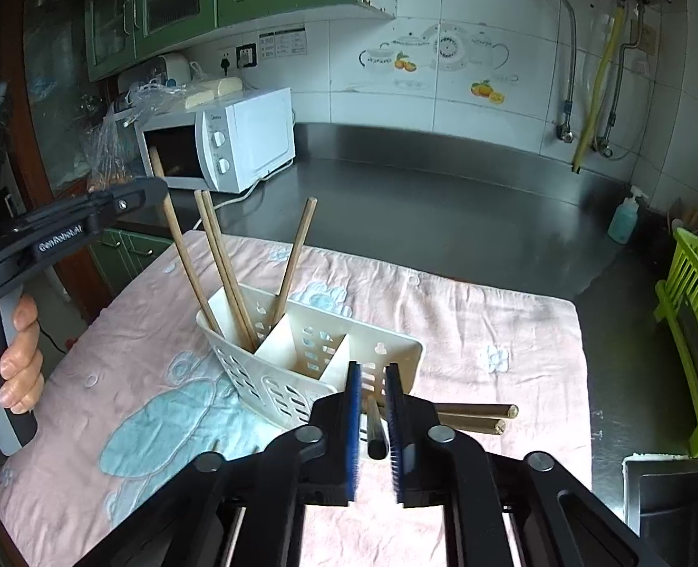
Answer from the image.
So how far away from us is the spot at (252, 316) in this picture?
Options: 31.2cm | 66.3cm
31.2cm
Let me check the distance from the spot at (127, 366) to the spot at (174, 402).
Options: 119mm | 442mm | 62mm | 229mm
119mm
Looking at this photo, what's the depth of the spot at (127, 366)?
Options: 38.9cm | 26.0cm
38.9cm
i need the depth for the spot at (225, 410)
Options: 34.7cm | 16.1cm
34.7cm
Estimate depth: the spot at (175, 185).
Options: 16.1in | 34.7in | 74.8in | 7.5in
34.7in
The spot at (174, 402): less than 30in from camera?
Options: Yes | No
Yes
